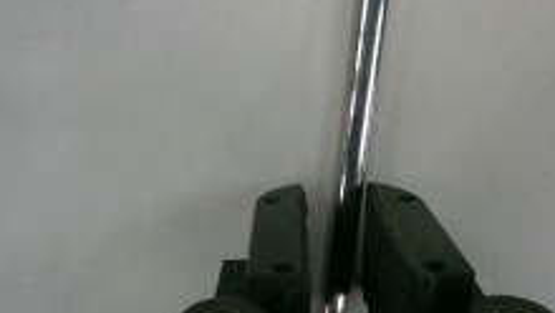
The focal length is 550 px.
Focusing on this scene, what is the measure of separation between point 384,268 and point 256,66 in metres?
0.048

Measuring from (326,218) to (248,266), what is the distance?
3.1 cm

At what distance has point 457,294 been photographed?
0.068 meters

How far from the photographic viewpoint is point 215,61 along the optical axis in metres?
0.107

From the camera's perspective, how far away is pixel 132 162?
0.107 metres

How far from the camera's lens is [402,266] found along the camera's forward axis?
0.072 meters

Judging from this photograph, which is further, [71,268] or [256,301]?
[71,268]

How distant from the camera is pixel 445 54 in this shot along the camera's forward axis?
10.9cm

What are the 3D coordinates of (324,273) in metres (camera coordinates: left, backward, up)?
(-0.008, -0.094, -0.021)

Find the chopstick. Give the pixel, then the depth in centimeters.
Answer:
[359, 117], 10.8 centimeters

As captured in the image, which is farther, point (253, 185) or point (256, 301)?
point (253, 185)

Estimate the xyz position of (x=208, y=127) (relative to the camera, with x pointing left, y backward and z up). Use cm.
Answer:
(1.3, -10.7, 0.5)

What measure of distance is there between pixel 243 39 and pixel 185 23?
11 millimetres

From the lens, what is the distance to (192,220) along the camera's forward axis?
10.8cm

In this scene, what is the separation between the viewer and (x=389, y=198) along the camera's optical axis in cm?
8.8

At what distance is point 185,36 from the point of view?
0.350ft

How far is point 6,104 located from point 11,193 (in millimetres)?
17
